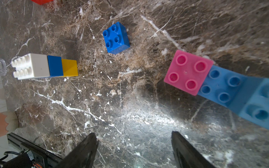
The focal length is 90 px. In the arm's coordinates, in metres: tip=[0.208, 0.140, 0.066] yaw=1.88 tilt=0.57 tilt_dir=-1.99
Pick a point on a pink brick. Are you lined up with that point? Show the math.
Pink brick: pixel (187, 72)
Spot straight below the gripper: (150, 114)
Offset right in the picture ≈ 0.044 m
Offset up in the picture ≈ 0.060 m
Picture right, in the arm's axes = (cos(yaw), sin(yaw)) = (cos(1.88), sin(1.88)) = (-0.304, 0.953)
Picture up, in the arm's axes = (-sin(yaw), cos(yaw)) = (-0.953, -0.304)
Move = offset right × picture right + offset up × picture up = 0.044 × (-0.304, 0.953) + 0.060 × (-0.953, -0.304) = (-0.071, 0.024) m
New position = tip + move = (0.208, 0.140) + (-0.071, 0.024) = (0.137, 0.164) m
Length of the move = √((-0.071)² + 0.024²) = 0.075 m
Lined up (within 0.02 m)? 0.075 ≥ 0.02, so no
